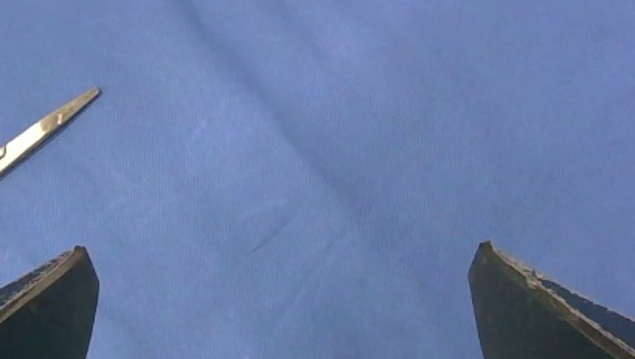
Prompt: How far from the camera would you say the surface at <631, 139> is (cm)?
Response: around 28.3cm

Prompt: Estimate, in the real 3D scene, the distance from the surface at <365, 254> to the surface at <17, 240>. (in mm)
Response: around 135mm

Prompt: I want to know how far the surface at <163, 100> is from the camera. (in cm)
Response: around 27.3cm

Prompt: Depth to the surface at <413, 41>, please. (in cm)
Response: around 28.7cm

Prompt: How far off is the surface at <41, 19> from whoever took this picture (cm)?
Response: around 27.7cm

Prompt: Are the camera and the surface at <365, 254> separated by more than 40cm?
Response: no

